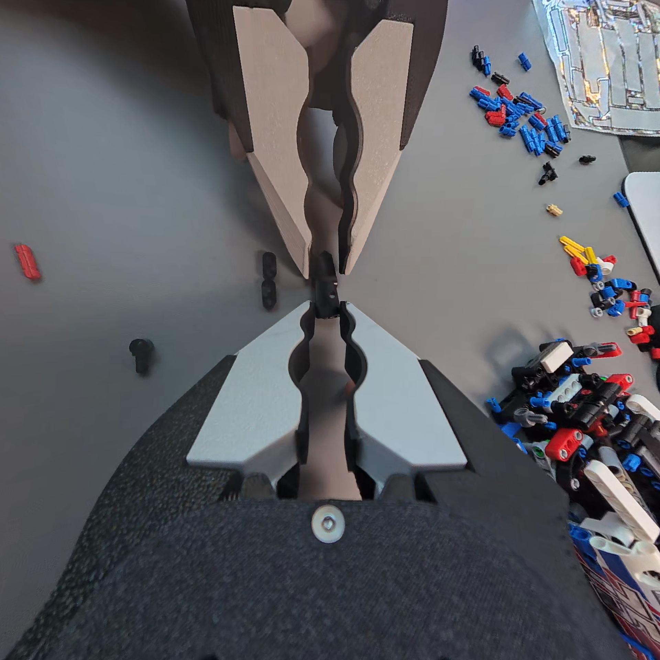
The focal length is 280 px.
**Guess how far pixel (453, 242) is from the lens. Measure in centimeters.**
19.8

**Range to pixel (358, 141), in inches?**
4.8

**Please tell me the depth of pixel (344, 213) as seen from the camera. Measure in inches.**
5.6

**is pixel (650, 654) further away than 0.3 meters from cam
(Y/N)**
N

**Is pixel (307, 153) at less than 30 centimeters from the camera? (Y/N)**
Y

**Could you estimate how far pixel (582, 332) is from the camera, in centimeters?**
21.6

